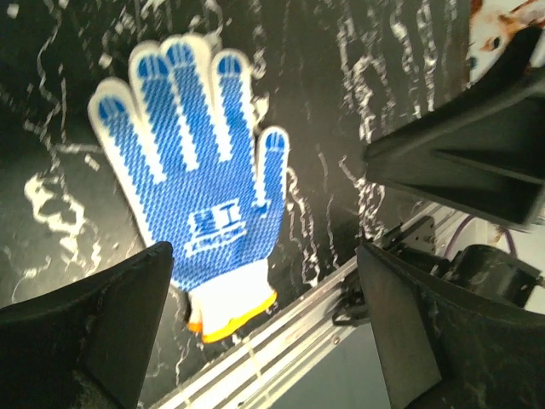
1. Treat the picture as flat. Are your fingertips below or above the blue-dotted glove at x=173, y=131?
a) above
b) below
b
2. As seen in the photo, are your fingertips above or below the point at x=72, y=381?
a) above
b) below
a
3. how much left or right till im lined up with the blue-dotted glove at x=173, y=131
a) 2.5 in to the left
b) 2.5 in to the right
a
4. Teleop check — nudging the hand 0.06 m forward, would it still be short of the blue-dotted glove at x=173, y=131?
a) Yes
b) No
a
